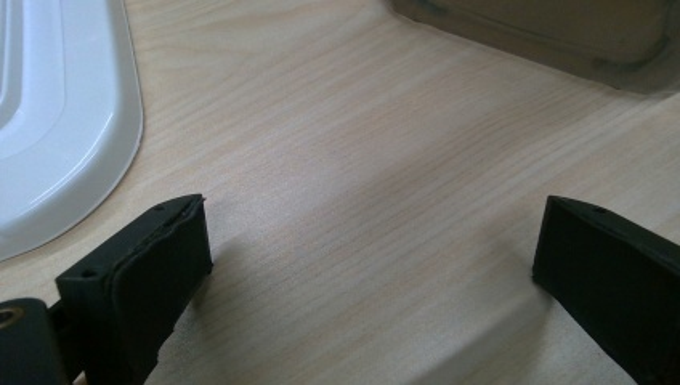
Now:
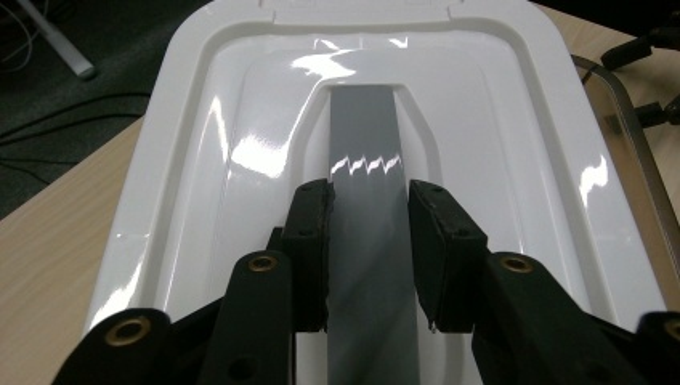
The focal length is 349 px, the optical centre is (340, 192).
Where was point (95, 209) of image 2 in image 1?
out of view
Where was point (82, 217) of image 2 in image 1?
out of view
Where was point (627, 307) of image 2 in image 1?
out of view
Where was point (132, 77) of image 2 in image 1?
out of view
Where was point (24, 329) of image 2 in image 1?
out of view
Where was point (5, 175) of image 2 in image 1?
out of view
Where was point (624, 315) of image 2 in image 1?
out of view
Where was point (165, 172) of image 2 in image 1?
out of view
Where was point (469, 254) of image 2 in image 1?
on the gripper
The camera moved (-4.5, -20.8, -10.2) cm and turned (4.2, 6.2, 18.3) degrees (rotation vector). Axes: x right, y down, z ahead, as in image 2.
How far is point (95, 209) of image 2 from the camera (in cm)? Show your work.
Same point in image 1: out of view, so can't triangulate
Depth by eye: about 34.6 cm
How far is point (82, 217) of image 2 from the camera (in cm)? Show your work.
Same point in image 1: out of view, so can't triangulate
Depth by eye: about 34.2 cm
